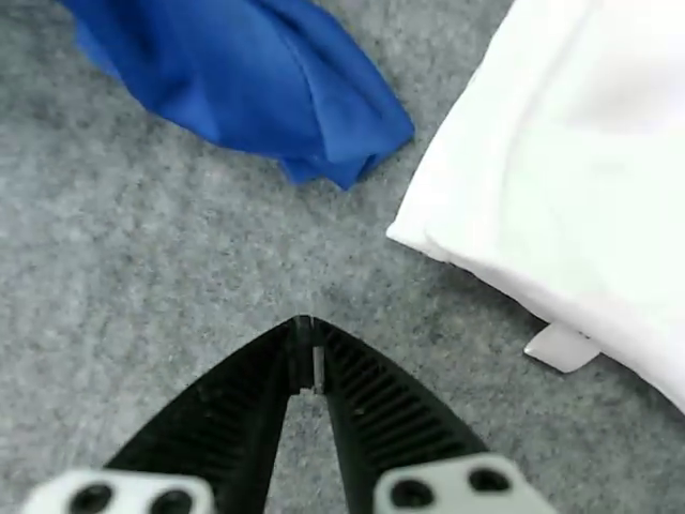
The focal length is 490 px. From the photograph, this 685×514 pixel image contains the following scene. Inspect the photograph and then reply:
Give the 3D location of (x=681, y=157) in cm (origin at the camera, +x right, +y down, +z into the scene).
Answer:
(10.0, -2.6, 13.9)

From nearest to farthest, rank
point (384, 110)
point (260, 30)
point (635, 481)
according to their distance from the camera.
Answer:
1. point (260, 30)
2. point (384, 110)
3. point (635, 481)

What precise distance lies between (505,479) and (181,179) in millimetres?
110

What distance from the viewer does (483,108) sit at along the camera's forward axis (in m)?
0.137

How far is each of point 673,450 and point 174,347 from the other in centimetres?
15.5

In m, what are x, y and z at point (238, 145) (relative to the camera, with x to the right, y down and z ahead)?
(-0.023, -0.026, 0.120)

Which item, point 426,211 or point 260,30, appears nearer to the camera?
point 260,30

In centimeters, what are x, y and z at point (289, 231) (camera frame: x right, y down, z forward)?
(-1.2, -0.5, 14.1)

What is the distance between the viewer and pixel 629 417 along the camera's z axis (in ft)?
0.484

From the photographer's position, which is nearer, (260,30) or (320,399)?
(260,30)

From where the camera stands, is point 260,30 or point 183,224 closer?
point 260,30

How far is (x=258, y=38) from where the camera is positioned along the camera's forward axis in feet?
0.317

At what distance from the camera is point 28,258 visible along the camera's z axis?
0.140m

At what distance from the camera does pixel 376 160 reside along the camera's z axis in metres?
0.136

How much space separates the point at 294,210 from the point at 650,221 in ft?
0.332

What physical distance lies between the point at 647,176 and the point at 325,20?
0.100 metres

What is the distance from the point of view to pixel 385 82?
5.01 inches

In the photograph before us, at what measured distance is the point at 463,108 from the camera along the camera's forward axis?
13.9cm

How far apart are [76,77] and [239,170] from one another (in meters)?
0.052

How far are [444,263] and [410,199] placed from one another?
0.022m

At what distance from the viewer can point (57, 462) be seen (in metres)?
0.144

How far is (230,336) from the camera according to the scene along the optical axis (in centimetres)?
14.3

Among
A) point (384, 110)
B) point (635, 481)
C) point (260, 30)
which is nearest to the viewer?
point (260, 30)
